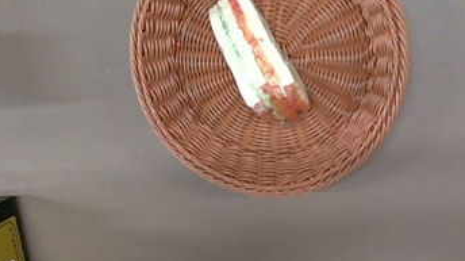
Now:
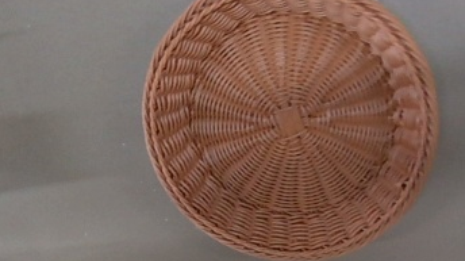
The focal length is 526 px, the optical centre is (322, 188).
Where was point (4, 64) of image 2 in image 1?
out of view
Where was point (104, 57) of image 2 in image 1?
out of view
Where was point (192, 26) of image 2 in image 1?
out of view
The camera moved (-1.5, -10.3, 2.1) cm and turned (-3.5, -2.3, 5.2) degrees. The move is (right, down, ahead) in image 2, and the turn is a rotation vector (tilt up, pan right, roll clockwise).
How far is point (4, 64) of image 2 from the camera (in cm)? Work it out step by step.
Match in image 1: out of view, so can't triangulate
Depth ≈ 56.7 cm
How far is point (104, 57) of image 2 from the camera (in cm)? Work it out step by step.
Match in image 1: out of view, so can't triangulate
Depth ≈ 55.9 cm
